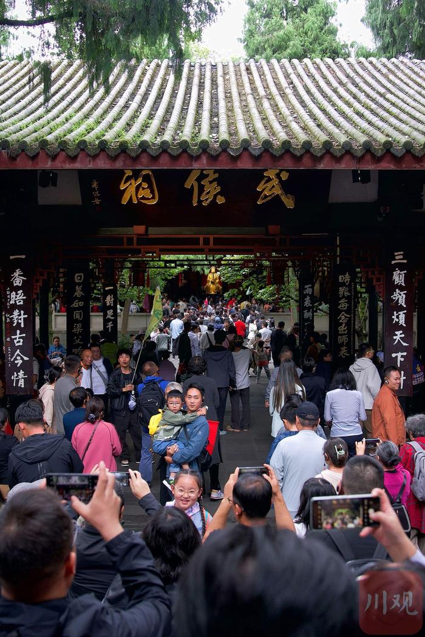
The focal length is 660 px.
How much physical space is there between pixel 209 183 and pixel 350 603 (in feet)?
24.8

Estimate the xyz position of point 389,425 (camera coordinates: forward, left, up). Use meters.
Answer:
(7.34, -1.96, -1.19)

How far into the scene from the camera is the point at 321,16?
89.7ft

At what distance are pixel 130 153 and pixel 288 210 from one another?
3126 millimetres

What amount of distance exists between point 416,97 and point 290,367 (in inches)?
193

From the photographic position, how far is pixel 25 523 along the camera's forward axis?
6.54ft

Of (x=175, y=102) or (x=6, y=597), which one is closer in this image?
(x=6, y=597)

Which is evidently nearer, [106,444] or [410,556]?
[410,556]

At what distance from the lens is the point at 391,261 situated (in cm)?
865

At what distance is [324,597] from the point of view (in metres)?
1.63

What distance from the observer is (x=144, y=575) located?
225 centimetres

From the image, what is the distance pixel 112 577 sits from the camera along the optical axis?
10.4 ft

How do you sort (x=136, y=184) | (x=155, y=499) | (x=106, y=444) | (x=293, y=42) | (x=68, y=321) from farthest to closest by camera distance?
(x=293, y=42), (x=68, y=321), (x=136, y=184), (x=106, y=444), (x=155, y=499)

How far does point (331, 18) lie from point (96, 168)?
948 inches

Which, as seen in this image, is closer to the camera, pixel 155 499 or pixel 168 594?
pixel 168 594

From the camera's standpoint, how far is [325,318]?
88.8 feet

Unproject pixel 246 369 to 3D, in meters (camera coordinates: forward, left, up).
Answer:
(11.01, -0.56, -0.84)

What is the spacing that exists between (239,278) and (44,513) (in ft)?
72.4

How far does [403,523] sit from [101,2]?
5.24 m

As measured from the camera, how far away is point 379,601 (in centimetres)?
188

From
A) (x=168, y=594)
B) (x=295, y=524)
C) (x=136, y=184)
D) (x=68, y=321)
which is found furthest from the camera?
(x=68, y=321)

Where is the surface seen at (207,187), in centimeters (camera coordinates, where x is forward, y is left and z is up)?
(882, 7, 175)

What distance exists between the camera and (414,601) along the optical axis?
1.82 meters
